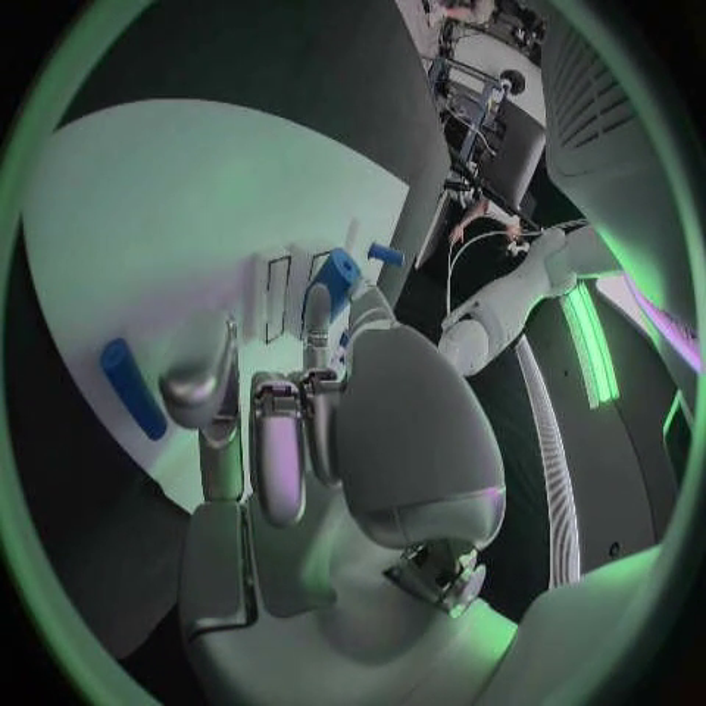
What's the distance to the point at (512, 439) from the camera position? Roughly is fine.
Approx. 1.35 m.
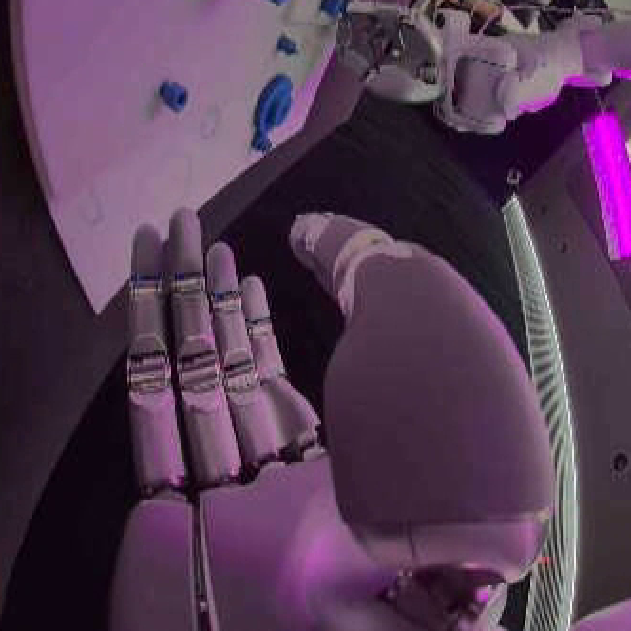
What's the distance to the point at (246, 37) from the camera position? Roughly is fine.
Approx. 0.15 m.
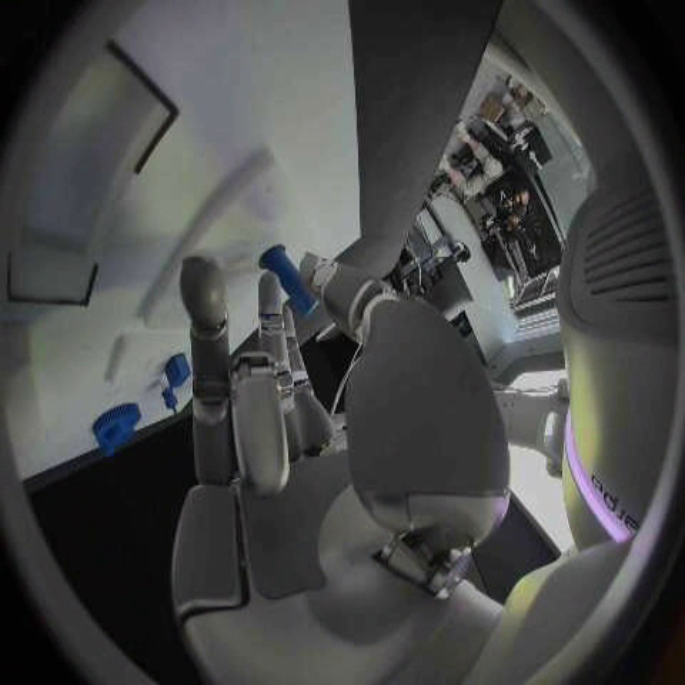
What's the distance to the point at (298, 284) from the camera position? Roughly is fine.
Approx. 0.13 m.
